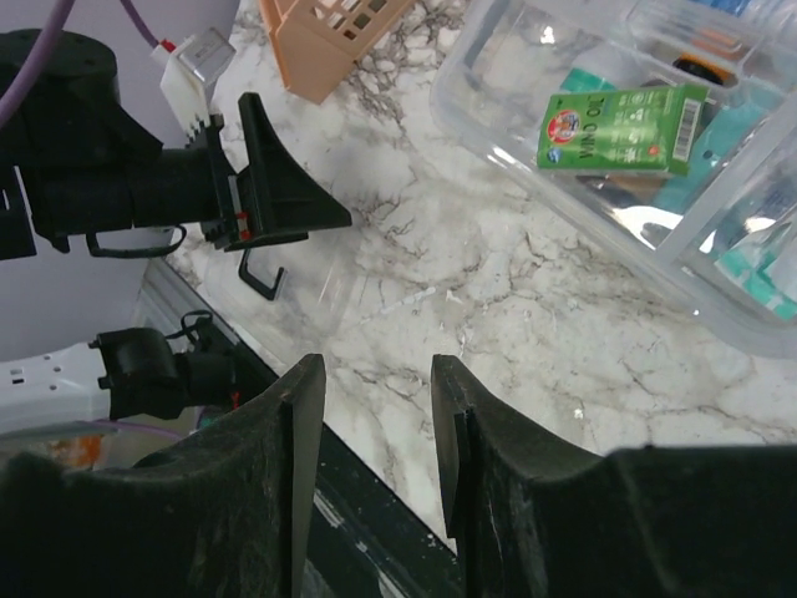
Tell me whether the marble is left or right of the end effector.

right

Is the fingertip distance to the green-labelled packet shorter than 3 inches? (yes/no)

no

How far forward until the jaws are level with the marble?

7.4 inches

